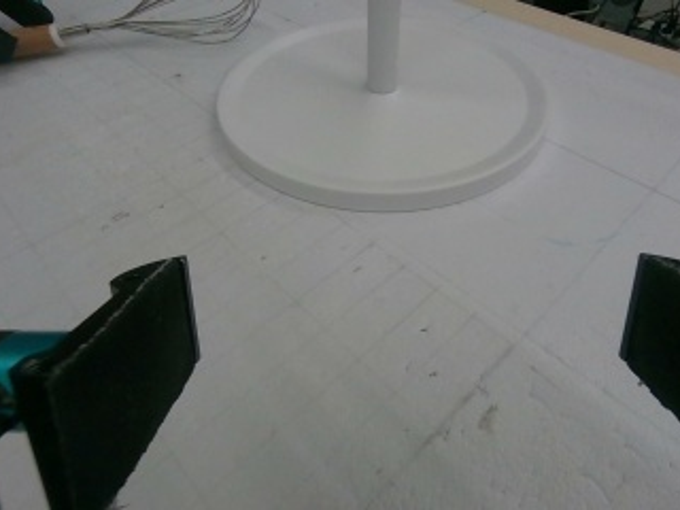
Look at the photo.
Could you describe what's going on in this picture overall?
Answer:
A pair of dark gripper fingers reaches in from the left and right over a white surface marked with faint lines and small smudges. Beyond them stands a round white base with a white post rising out of view. Part of an object with thin looped wires lies at the upper left, and some dark clutter shows past the table edge at the upper right.
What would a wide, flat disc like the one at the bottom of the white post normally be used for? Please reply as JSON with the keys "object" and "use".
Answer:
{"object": "round white base", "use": "keeping the post upright and stable"}
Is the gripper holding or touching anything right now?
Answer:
No, there is nothing held between its open fingers.
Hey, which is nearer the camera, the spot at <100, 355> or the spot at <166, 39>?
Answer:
the spot at <100, 355>
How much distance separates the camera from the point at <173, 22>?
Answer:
39.7cm
